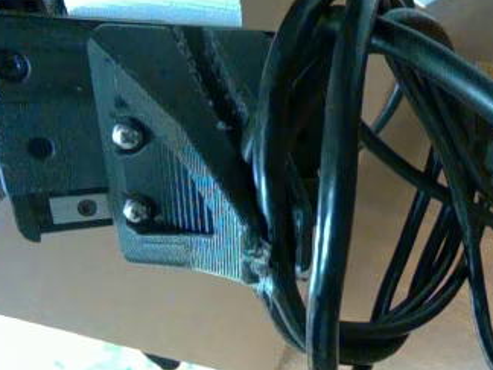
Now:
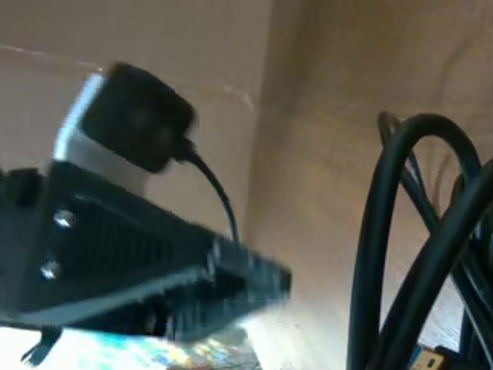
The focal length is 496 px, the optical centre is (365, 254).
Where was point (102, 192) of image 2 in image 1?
moved
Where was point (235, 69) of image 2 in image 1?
hidden
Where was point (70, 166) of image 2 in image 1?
moved
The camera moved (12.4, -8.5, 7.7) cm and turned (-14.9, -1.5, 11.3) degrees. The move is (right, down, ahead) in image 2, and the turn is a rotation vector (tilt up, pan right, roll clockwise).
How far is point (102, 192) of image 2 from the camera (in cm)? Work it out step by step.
In image 1: it moved, so can't triangulate
Estimated depth ~ 19.5 cm
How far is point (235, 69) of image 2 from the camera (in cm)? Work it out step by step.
In image 1: hidden, so can't triangulate
Estimated depth ~ 83.7 cm
